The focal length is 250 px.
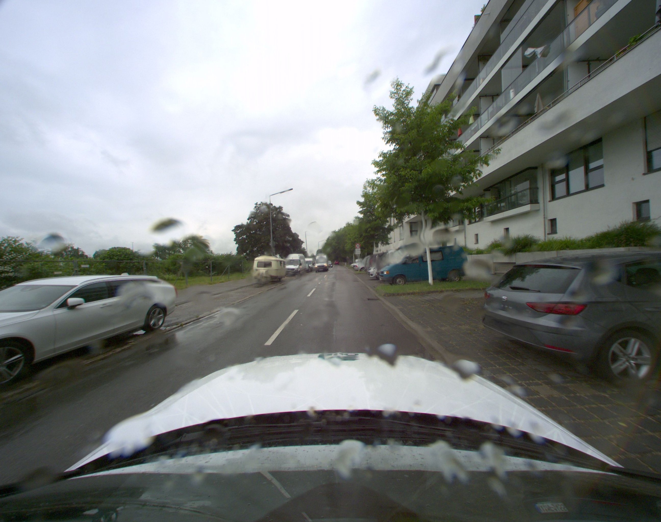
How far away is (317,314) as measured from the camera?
700cm

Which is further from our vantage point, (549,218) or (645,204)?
(549,218)

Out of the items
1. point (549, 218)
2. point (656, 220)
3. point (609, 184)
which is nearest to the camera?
point (656, 220)

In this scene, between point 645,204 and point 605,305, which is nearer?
point 605,305

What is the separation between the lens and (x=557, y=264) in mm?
3203

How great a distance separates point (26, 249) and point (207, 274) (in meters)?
21.1

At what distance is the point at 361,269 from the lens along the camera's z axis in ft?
101

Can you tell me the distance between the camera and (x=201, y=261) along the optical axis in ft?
110

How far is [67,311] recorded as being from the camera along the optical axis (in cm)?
439

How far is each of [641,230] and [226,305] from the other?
15.8 meters

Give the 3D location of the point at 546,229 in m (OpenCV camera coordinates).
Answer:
(12.53, -1.77, 14.63)

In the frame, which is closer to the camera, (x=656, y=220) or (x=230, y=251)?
(x=656, y=220)

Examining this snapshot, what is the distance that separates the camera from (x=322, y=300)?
31.2 feet

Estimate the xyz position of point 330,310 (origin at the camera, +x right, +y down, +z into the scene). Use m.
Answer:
(-0.15, 1.51, 7.45)

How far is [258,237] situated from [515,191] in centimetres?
5345

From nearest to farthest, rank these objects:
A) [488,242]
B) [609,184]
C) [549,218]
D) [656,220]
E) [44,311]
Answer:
[44,311], [656,220], [609,184], [549,218], [488,242]

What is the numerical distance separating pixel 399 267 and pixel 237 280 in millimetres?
16362

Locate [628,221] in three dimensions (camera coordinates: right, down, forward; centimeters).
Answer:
(1093, -141, 920)

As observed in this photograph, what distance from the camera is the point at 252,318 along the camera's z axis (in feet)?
21.9

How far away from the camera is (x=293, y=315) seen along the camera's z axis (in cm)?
693

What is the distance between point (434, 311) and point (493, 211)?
16.0 m

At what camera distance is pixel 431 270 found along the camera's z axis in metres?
12.8

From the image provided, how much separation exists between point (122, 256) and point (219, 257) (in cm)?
1559
